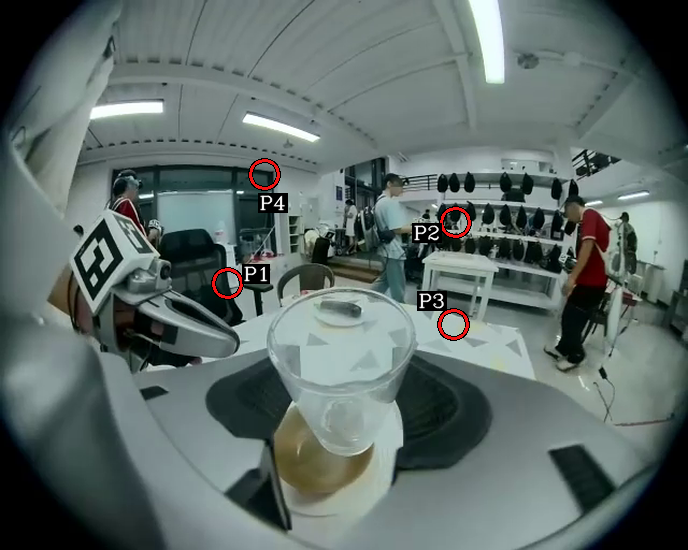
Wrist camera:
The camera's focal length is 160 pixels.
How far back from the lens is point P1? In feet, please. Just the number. 3.2
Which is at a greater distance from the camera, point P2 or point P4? point P4
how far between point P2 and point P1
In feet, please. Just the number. 8.6
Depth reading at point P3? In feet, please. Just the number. 1.3
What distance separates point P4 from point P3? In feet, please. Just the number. 15.1
